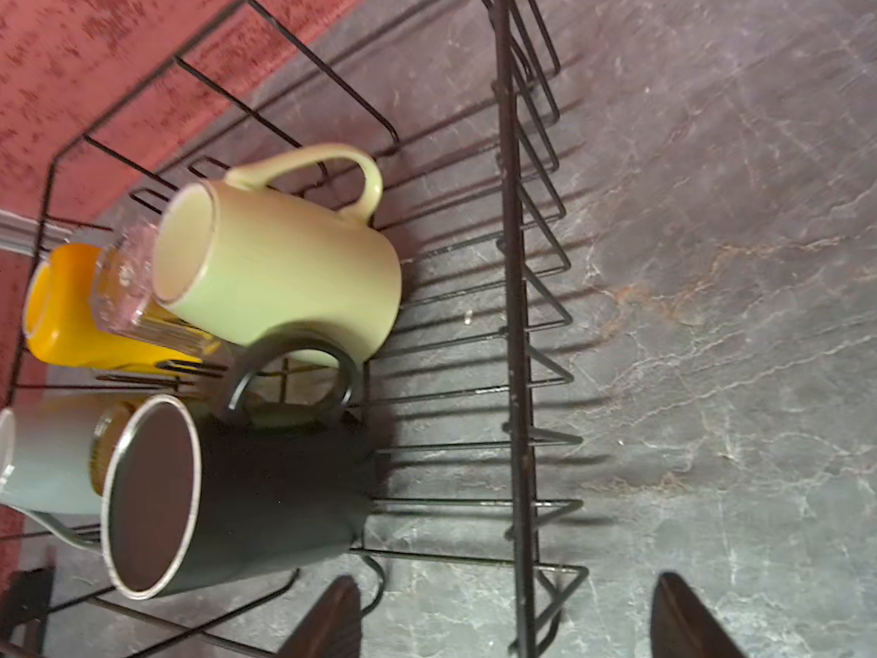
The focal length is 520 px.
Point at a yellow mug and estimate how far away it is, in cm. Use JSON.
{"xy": [263, 262], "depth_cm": 23.7}
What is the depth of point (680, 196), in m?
0.249
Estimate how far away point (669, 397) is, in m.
0.234
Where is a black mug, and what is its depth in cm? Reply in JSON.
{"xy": [242, 486], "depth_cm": 22.2}
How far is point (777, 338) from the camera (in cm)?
21.5
